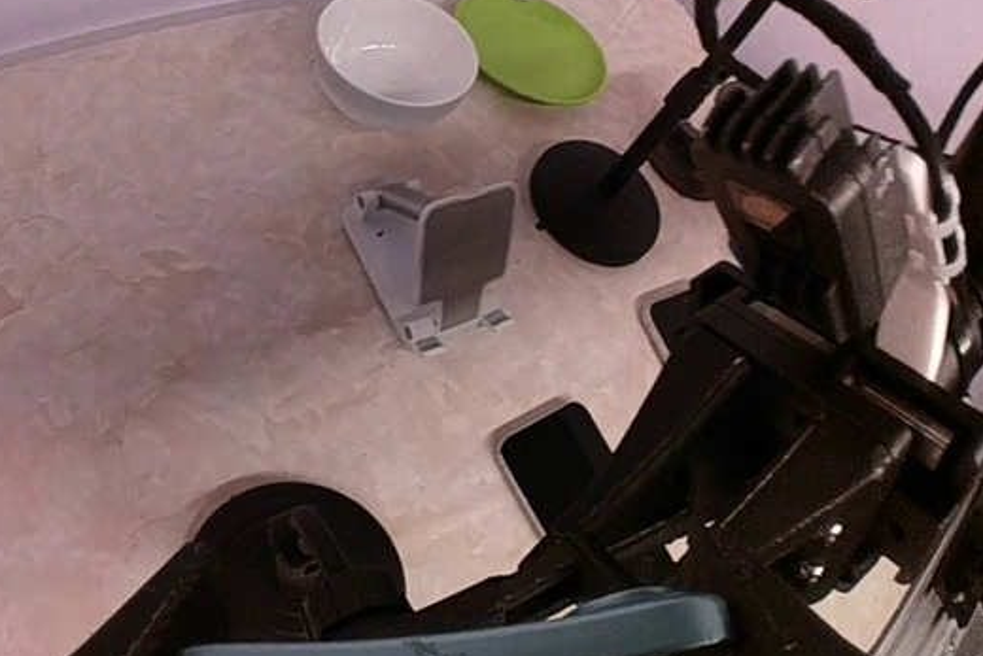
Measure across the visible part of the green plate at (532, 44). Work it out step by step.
Actual span ≈ 15.0 cm
Opposite edges: (459, 1), (598, 93)
Apparent span = √((598 − 459)² + (93 − 1)²) = 167 px
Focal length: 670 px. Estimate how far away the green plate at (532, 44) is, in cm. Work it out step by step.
Depth = focal length × actual span ÷ apparent span = 670 × 15.0 ÷ 167 = 60.2 cm
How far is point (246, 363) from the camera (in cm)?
36.8
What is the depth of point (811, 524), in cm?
12.0
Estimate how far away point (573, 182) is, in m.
0.510
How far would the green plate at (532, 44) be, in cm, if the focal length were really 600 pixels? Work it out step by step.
Depth = focal length × actual span ÷ apparent span = 600 × 15.0 ÷ 167 = 53.9 cm
